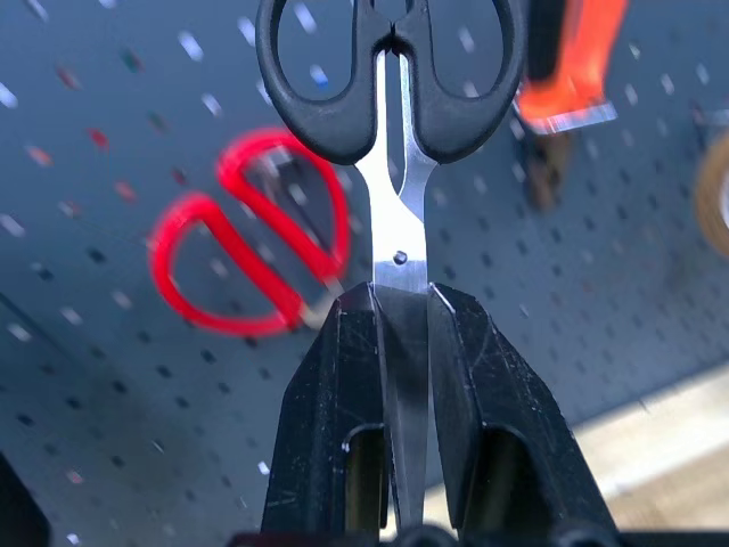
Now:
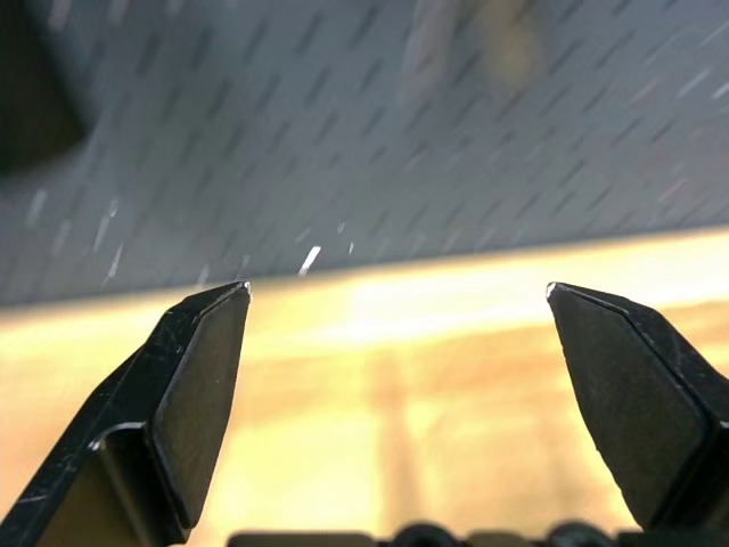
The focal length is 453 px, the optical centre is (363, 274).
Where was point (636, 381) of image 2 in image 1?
on the gripper
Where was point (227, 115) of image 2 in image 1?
[166, 437]
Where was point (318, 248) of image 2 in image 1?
hidden
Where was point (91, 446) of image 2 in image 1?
on the gripper
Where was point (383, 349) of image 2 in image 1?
out of view
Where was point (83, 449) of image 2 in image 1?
on the gripper
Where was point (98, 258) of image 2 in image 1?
out of view
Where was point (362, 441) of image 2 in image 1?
out of view
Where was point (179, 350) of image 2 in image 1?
on the gripper
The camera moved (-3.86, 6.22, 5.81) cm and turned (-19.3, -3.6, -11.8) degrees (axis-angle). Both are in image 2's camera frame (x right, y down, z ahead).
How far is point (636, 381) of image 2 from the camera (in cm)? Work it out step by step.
Match in image 1: it moves with the camera, so can't triangulate
Estimated depth: about 7.5 cm
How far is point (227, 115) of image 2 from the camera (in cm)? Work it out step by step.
Match in image 1: (166, 437)
Lens distortion: small
Corrected for the turn = (166, 437) rotated by (19.3, 3.6, 11.8) degrees = (195, 240)
Disparity in y = 240 - 115 = 125 px
Pixels from centre = 240 - 274 = -34 px
Depth = (focal length * move down - pixels from centre * move ahead) / disparity = (453 * 6.22 - (-34) * 5.81) / 125 = (2817.66 - (-197.54)) / 125 = 3015.2 / 125 = 24.1 cm
